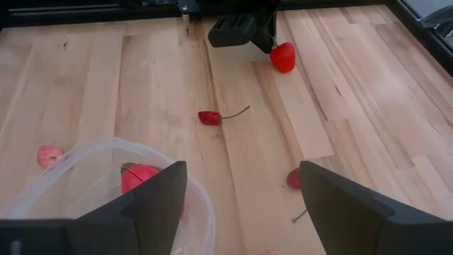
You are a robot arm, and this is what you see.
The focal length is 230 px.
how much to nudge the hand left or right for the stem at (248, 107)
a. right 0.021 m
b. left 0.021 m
a
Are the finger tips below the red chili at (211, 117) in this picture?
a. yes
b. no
a
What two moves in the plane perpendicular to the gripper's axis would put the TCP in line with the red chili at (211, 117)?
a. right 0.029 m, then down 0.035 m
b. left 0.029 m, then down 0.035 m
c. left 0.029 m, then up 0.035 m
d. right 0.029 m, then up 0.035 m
b
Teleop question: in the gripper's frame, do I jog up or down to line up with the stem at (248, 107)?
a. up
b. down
b
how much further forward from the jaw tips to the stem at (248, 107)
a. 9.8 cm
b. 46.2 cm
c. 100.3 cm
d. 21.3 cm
d
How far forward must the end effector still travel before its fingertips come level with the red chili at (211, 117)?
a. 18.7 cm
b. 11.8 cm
a
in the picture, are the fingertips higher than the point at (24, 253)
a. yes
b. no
a
